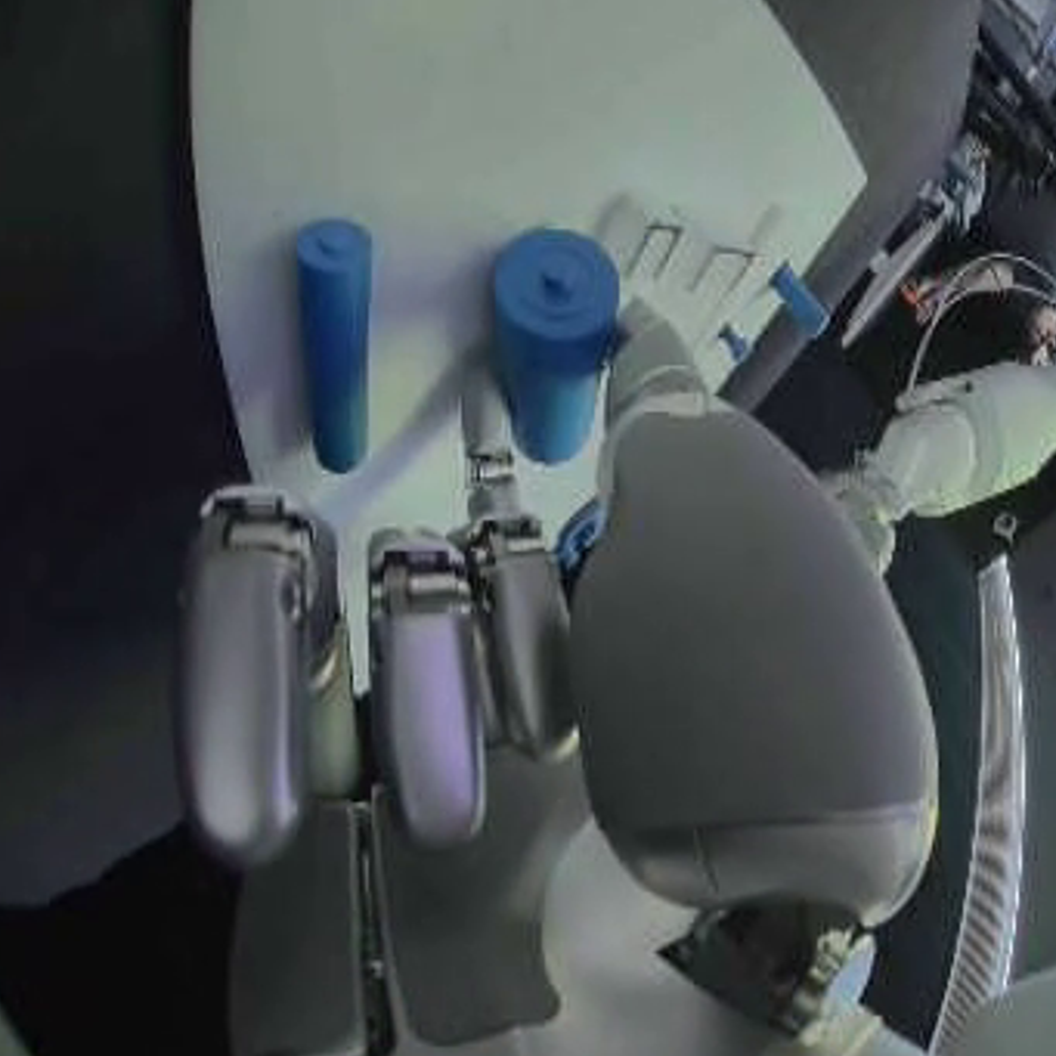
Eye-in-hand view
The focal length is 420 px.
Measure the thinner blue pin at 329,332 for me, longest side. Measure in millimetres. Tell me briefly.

Approximately 49 millimeters.

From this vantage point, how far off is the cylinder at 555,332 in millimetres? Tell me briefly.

That's 100 millimeters.

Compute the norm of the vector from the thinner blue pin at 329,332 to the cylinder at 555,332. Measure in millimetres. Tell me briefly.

About 52 millimeters.

